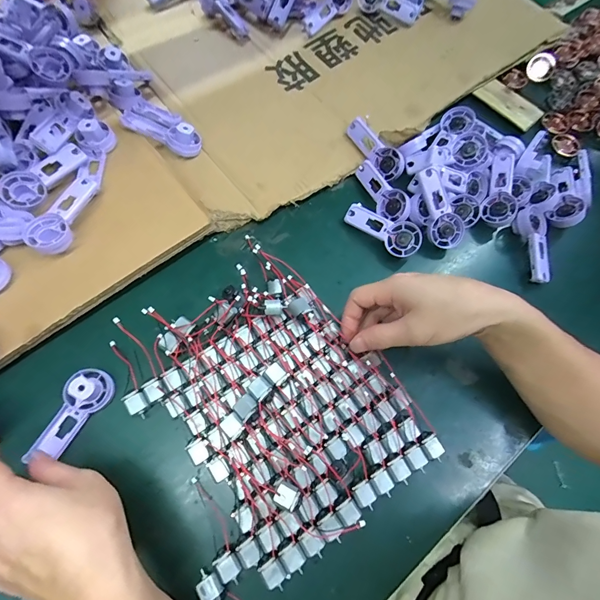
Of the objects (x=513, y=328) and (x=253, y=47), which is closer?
(x=513, y=328)

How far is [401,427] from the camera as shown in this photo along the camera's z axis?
33.7cm

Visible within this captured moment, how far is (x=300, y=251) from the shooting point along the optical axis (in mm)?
427

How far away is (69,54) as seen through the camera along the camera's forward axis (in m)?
0.44

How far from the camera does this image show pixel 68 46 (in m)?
0.43

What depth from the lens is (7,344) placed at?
1.102ft

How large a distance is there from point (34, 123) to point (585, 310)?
0.66 m

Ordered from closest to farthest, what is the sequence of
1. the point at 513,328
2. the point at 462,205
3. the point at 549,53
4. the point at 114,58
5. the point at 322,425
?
the point at 513,328 < the point at 322,425 < the point at 462,205 < the point at 114,58 < the point at 549,53

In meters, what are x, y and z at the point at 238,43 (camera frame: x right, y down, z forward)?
(-0.090, -0.374, 0.531)

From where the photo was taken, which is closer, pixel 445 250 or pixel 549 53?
pixel 445 250

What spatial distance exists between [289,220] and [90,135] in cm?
24.1

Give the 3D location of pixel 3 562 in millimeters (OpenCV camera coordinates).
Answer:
(-185, 163, 218)

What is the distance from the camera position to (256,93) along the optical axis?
1.639 ft

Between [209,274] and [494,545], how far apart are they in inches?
15.59

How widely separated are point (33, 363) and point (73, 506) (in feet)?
0.59

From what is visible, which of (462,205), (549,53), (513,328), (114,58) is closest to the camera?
(513,328)

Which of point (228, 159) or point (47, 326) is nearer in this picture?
point (47, 326)

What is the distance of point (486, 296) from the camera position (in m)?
0.28

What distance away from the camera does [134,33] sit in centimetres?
52.1

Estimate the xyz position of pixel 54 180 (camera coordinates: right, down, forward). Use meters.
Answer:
(-0.265, -0.128, 0.390)

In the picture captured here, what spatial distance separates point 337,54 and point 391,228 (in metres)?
0.30

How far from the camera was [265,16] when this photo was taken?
0.53 metres

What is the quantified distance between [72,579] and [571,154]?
2.256ft
